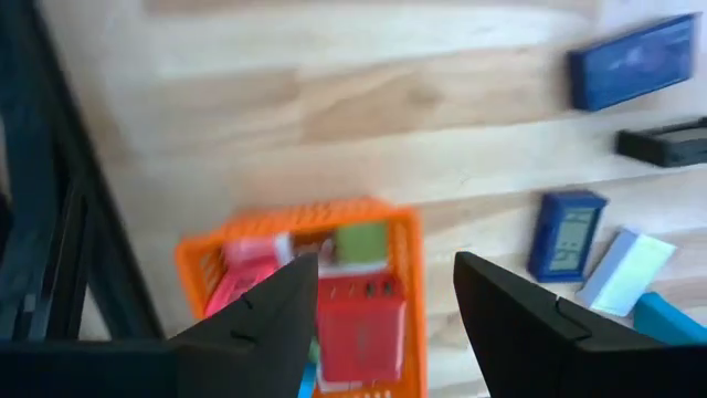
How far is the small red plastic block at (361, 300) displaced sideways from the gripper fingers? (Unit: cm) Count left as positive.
+0.8
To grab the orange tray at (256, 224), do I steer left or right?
left
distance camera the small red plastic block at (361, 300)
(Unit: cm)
17.2
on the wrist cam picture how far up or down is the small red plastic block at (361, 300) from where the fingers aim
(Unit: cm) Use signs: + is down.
+4.8
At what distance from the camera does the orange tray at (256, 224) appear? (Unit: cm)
18.7
